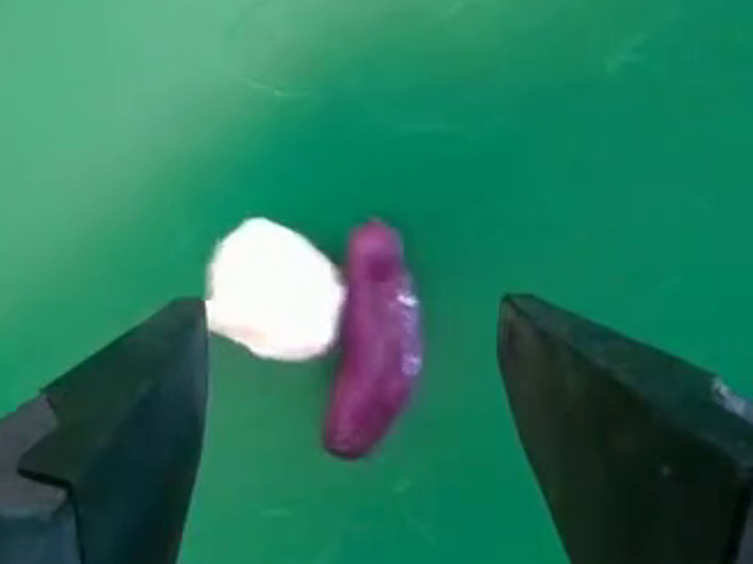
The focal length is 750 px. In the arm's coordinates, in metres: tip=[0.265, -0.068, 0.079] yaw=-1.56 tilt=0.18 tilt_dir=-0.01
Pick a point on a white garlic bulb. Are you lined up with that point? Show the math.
White garlic bulb: at (276, 290)
Spot straight below the gripper: (320, 223)
Offset right in the image ~ -0.011 m
Offset up in the image ~ -0.009 m
Image right, in the arm's axes = (cos(yaw), sin(yaw)) = (cos(-1.56), sin(-1.56)) = (0.011, -1.000)
Image up, in the arm's axes = (-sin(yaw), cos(yaw)) = (1.000, 0.011)
Move = offset right * image right + offset up * image up = -0.011 * (0.011, -1.000) + (-0.009) * (1.000, 0.011) = (-0.009, 0.011) m
Target = tip + move = (0.265, -0.068) + (-0.009, 0.011) = (0.256, -0.057) m
Distance to move = sqrt((-0.009)**2 + 0.011**2) = 0.014 m
Lined up (within 0.02 m)? 0.014 < 0.02, so yes
